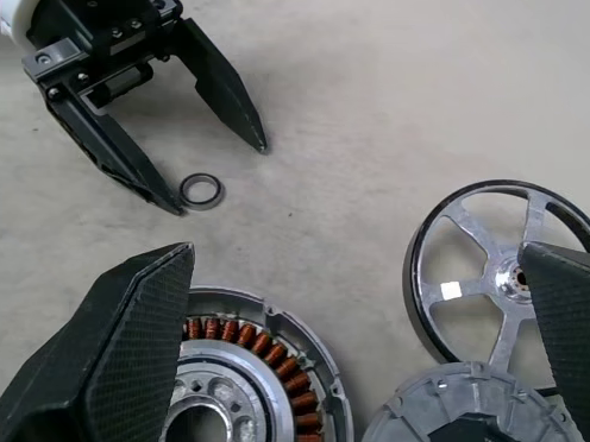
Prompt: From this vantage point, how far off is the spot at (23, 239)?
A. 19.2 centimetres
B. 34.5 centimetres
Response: A. 19.2 centimetres

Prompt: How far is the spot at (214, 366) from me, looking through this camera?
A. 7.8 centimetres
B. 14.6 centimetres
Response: B. 14.6 centimetres

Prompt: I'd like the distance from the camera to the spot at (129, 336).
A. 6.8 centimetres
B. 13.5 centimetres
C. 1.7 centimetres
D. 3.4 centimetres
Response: A. 6.8 centimetres

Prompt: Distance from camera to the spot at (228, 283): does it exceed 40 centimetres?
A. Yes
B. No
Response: B. No

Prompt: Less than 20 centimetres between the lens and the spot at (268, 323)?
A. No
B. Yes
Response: B. Yes

